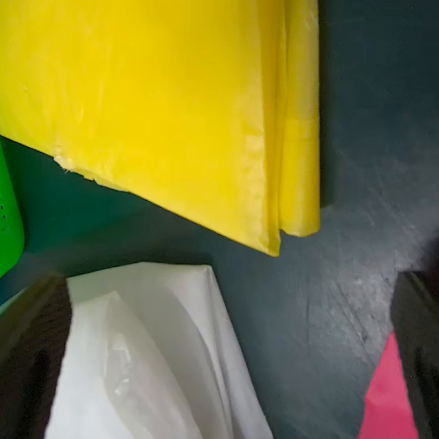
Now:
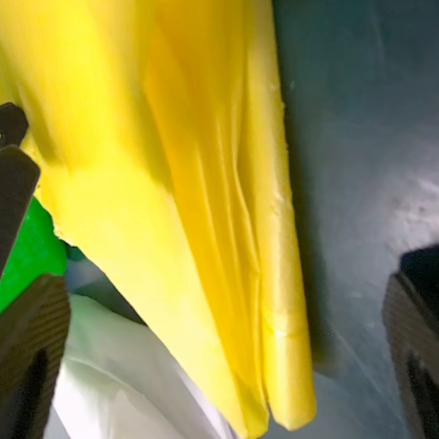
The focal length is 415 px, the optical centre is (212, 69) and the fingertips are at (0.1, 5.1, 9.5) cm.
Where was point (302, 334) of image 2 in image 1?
[315, 141]
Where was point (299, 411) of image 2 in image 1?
[308, 217]
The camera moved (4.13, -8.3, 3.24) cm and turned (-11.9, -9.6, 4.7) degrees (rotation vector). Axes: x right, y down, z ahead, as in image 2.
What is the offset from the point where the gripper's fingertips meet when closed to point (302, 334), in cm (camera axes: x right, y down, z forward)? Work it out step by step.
Match in image 1: (315, 141)
Lens distortion: small
Corrected for the turn = (315, 141) rotated by (11.9, 9.6, -4.7) degrees = (393, 44)
Parallax in y = 44 − 334 = -290 px
Pixels from centre = 44 − 69 = -25 px
Depth = (focal length × move down − pixels from centre × move ahead) ÷ parallax = (415 × (-8.3) − (-25) × 3.24) ÷ (-290) = (-3444.5 − (-81)) ÷ (-290) = -3363.5 ÷ (-290) = 11.6 cm
Right of the camera ≈ 2.5 cm
Down from the camera ≈ 6.9 cm
From the fingertips = (right, down, depth) − fingertips = (2.5, 6.9, 11.6) − (0.1, 5.1, 9.5) = (2.4, 1.8, 2.1) cm
Between the fingers? no
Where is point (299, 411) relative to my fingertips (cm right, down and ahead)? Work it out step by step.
Match in image 1: (308, 217)
Lens distortion: small
Corrected for the turn = (308, 217) rotated by (11.9, 9.6, -4.7) degrees = (387, 120)
Parallax in y = 120 − 411 = -291 px
Pixels from centre = 120 − 69 = 51 px
Depth = (focal length × move down − pixels from centre × move ahead) ÷ parallax = (415 × (-8.3) − 51 × 3.24) ÷ (-291) = (-3444.5 − 165.24) ÷ (-291) = -3609.74 ÷ (-291) = 12.4 cm
Right of the camera ≈ 2.6 cm
Down from the camera ≈ 9.6 cm
From the fingertips = (right, down, depth) − fingertips = (2.6, 9.6, 12.4) − (0.1, 5.1, 9.5) = (2.5, 4.5, 2.9) cm
Between the fingers? no
